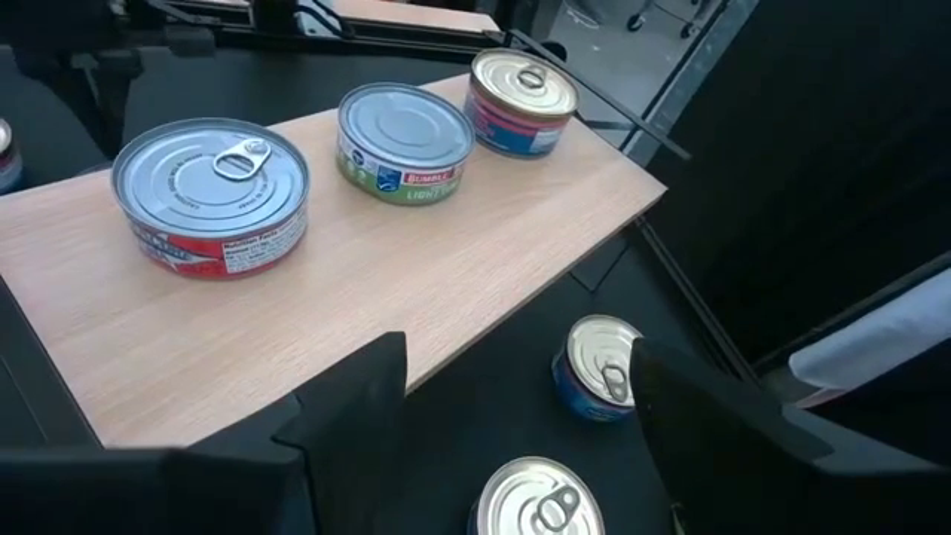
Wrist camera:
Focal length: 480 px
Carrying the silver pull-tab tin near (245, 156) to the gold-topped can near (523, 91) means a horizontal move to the right in the frame.
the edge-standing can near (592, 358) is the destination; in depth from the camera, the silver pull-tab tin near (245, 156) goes farther
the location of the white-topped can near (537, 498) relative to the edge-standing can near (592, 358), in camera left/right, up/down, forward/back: 5.6 cm left, 7.6 cm down and 8.6 cm back
